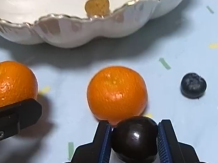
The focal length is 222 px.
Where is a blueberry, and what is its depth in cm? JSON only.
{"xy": [193, 85], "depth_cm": 17.2}
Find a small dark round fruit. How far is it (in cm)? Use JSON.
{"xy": [136, 140], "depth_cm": 11.1}
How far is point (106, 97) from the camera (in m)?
0.148
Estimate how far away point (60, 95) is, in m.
0.184
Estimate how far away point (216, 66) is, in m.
0.198
